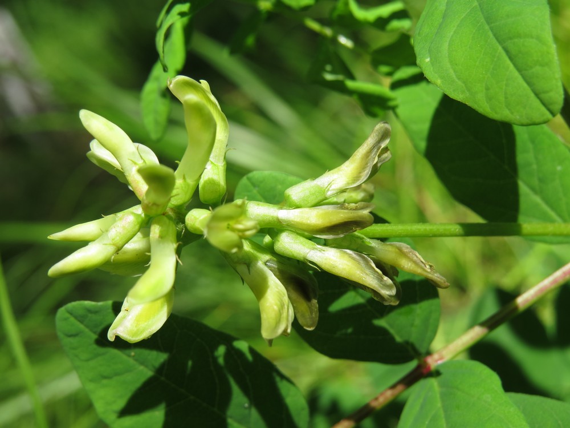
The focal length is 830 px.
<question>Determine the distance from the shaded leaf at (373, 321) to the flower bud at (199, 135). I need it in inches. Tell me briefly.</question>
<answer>The shaded leaf at (373, 321) and the flower bud at (199, 135) are 1.3 in apart.</answer>
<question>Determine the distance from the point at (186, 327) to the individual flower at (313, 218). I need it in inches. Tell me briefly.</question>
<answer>The point at (186, 327) and the individual flower at (313, 218) are 1.0 in apart.</answer>
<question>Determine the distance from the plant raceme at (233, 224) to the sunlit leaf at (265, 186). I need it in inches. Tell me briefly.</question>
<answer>The plant raceme at (233, 224) and the sunlit leaf at (265, 186) are 0.8 in apart.</answer>
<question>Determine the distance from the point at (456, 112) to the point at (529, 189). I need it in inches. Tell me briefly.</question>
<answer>The point at (456, 112) and the point at (529, 189) are 0.5 in apart.</answer>
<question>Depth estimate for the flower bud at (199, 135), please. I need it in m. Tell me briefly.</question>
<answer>In camera coordinates, the flower bud at (199, 135) has a depth of 0.087 m.</answer>
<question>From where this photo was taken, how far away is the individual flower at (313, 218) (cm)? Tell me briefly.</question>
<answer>The camera is separated from the individual flower at (313, 218) by 8.6 cm.</answer>
